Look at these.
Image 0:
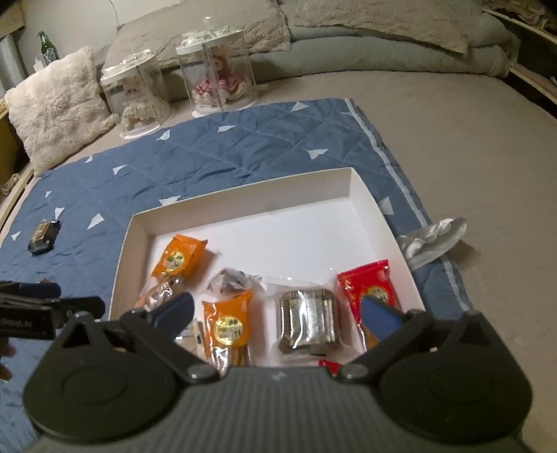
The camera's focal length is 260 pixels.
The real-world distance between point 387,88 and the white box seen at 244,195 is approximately 23.8 in.
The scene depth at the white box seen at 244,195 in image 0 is 13.5 in.
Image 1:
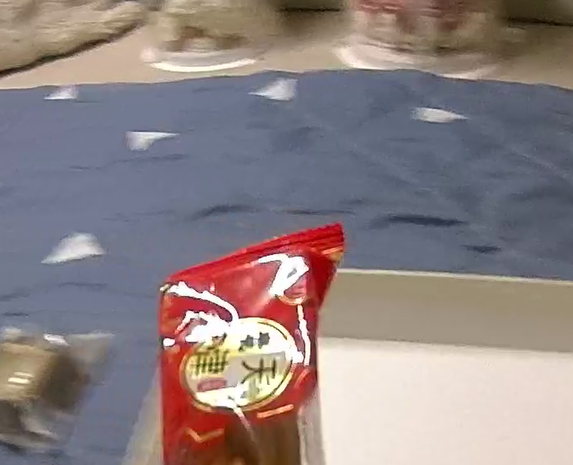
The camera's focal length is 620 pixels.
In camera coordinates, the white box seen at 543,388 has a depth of 12.9 in.
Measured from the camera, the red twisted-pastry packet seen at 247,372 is 5.3 in away.
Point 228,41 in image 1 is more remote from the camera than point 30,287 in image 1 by 12.2 in.
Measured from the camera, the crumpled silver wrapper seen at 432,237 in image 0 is 10.9 in away.
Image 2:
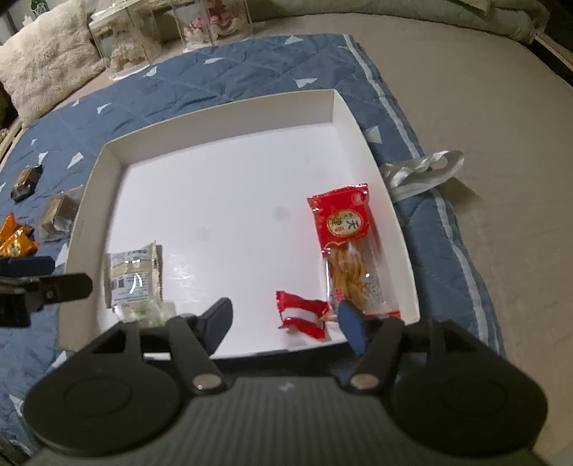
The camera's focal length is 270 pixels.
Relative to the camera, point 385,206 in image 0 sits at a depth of 13.5 in.
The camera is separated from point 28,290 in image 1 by 17.8 in.
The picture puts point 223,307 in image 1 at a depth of 5.6 in.
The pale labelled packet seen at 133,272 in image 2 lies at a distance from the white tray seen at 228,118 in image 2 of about 8.4 in.
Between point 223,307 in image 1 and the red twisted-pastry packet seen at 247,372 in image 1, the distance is 0.7 in.
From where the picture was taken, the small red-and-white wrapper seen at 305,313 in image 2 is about 8.1 in away.
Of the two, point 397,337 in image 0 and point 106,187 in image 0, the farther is point 106,187 in image 0.
